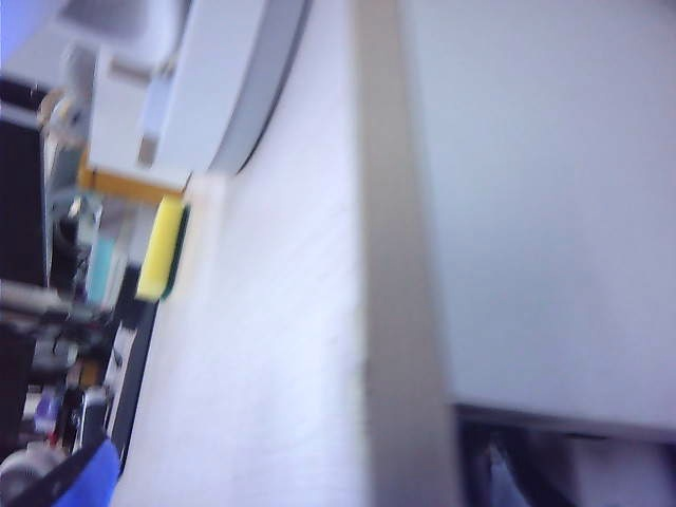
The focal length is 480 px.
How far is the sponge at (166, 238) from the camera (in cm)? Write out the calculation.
True size ≈ 12.0 cm
Endpoints: (151, 301), (176, 199)
Apparent size = √((176 − 151)² + (301 − 199)²) = 105 px
Depth = focal length × true size ÷ apparent size = 480 × 12.0 ÷ 105 = 54.9 cm
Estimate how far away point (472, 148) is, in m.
0.137
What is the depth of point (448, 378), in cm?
11.3
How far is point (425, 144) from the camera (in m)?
0.141
